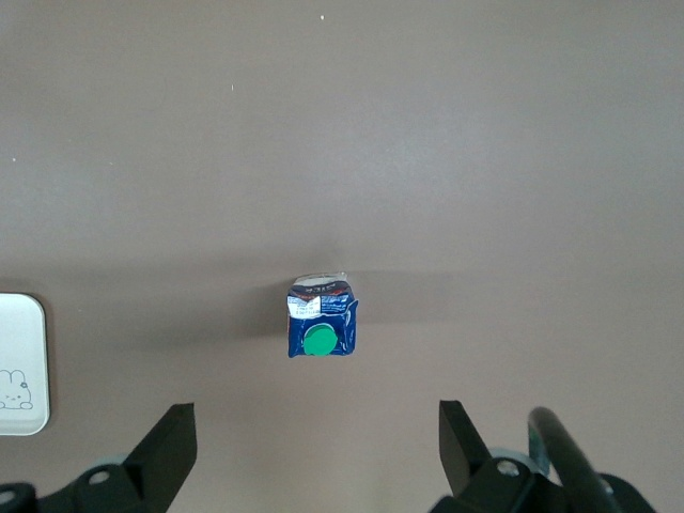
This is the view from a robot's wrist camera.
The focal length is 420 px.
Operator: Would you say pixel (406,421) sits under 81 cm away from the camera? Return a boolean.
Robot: true
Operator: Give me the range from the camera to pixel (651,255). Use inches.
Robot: 24.1
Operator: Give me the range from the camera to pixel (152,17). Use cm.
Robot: 55.4
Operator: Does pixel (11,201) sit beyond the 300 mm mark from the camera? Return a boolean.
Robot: true
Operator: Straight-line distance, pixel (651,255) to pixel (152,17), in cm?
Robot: 79.1
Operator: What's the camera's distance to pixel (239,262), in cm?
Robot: 60.5
